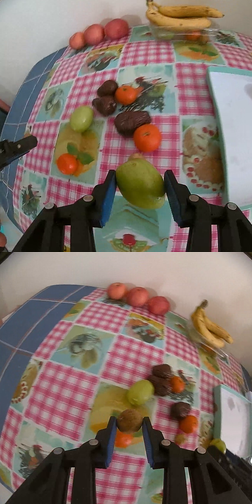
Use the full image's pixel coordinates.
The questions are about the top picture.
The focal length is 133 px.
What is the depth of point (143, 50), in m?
0.269
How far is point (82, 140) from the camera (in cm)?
22.8
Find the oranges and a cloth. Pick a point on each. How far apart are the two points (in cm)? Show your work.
Oranges: pixel (147, 138), depth ≈ 17.1 cm
Cloth: pixel (151, 56), depth ≈ 25.6 cm
Offset across the image ≈ 18.7 cm
Depth offset = 25.6 - 17.1 = 8.5 cm
Distance = √(offset across the image² + depth offset²) = √(18.7² + 8.5²) = 20.5 cm
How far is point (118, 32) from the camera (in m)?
0.301
